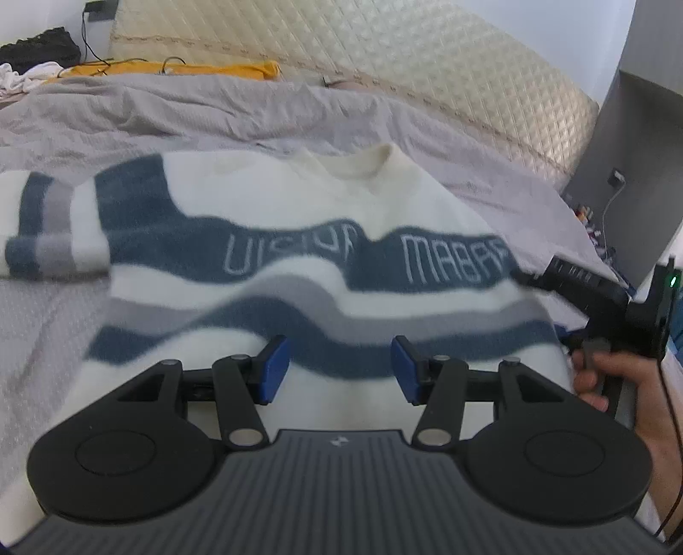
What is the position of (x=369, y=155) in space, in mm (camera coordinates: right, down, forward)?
(41, -177, 471)

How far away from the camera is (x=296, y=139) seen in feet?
1.893

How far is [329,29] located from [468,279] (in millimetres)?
824

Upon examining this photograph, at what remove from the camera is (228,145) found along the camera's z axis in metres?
0.485

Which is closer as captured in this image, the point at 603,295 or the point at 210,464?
the point at 210,464

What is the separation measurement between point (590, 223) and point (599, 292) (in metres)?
1.395

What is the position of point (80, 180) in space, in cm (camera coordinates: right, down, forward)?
(-33.1, -11.3, 29.0)

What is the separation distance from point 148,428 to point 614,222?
174.5 centimetres

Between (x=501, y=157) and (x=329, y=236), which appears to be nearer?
(x=329, y=236)

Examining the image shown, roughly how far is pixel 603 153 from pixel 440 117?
34.20 inches

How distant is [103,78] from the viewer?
413mm

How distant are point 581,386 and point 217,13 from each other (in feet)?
3.601

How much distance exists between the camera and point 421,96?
85.4 cm

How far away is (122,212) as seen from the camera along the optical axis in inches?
9.67

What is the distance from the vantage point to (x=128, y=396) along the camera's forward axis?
0.230ft

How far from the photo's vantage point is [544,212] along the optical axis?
721 millimetres

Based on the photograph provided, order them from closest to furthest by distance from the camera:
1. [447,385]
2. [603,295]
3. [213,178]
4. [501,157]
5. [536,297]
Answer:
[447,385] → [603,295] → [536,297] → [213,178] → [501,157]

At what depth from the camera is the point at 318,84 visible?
31.82 inches

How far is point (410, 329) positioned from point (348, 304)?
0.173 feet

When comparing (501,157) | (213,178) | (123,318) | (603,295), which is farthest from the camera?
(501,157)

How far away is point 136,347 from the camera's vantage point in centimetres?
16.1

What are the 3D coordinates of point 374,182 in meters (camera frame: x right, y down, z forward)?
(0.046, -0.126, 0.450)

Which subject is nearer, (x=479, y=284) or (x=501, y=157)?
(x=479, y=284)
